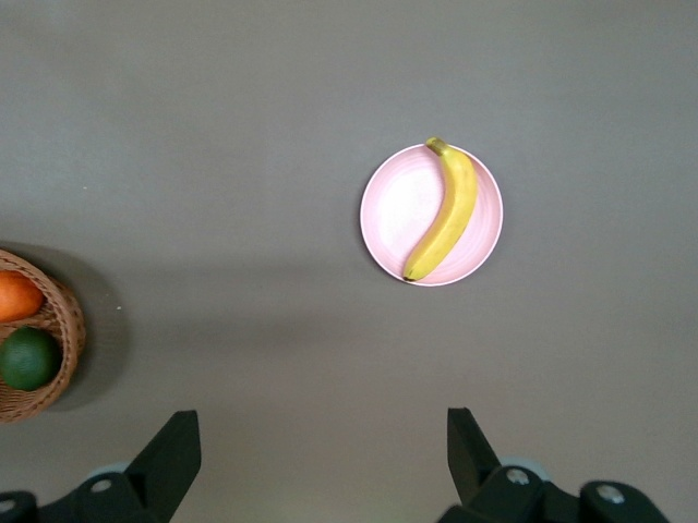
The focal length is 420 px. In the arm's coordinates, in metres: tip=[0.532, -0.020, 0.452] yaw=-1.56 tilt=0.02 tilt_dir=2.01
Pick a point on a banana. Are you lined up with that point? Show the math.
Banana: at (437, 242)
Spot straight below the gripper: (346, 265)
Offset right in the image ≈ 0.125 m
Offset up in the image ≈ 0.036 m
Image right, in the arm's axes = (cos(yaw), sin(yaw)) = (cos(-1.56), sin(-1.56)) = (0.011, -1.000)
Image up, in the arm's axes = (-sin(yaw), cos(yaw)) = (1.000, 0.011)
Move = offset right × image right + offset up × image up = 0.125 × (0.011, -1.000) + 0.036 × (1.000, 0.011) = (0.037, -0.125) m
Goal = tip + move = (0.532, -0.020) + (0.037, -0.125) = (0.569, -0.145) m
Distance to move = √(0.037² + (-0.125)²) = 0.130 m
Lined up (within 0.02 m)? 0.130 ≥ 0.02, so no
